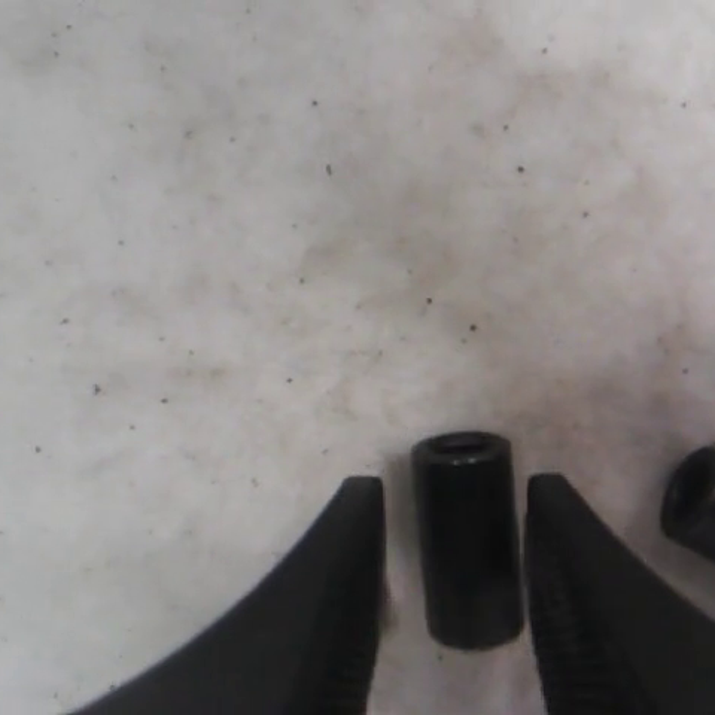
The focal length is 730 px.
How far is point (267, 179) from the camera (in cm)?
13.0
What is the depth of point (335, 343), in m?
0.133
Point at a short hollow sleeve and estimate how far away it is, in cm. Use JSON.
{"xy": [466, 539], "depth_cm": 12.0}
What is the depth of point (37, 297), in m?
0.133
